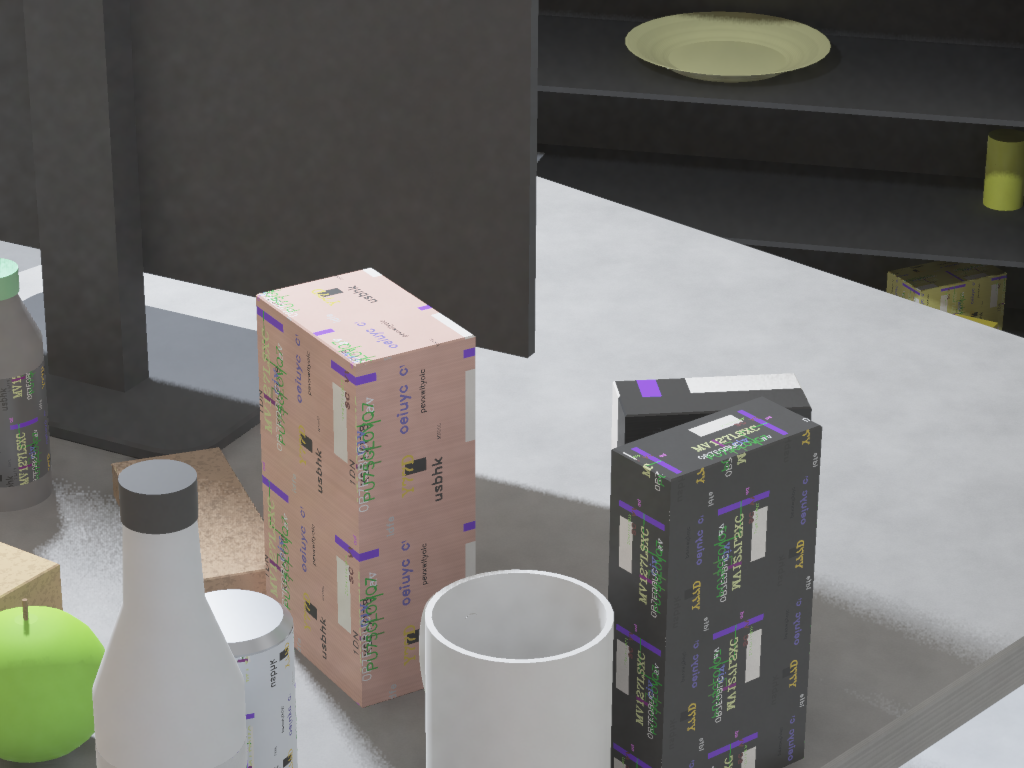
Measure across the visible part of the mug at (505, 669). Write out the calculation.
True span ≈ 8.4 cm
Endpoints: (420, 669), (612, 669)
Span in the image = 612 - 420 = 192 px
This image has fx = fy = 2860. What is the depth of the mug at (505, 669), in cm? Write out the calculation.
Distance from the camera = focal length · true span / span in the image = 2860 · 8.4 / 192 = 125.1 cm
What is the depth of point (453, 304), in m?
1.579
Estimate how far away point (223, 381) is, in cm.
169.8
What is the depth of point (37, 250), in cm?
353.4
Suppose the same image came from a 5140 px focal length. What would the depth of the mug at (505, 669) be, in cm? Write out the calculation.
Distance from the camera = focal length · true span / span in the image = 5140 · 8.4 / 192 = 224.9 cm
